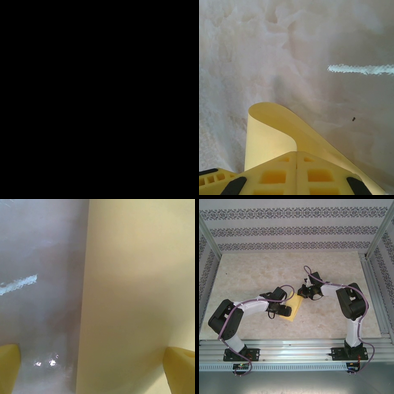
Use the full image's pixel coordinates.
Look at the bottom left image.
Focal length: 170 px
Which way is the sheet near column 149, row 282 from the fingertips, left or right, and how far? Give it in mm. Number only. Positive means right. 34
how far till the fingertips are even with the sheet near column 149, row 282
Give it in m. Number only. 0.022
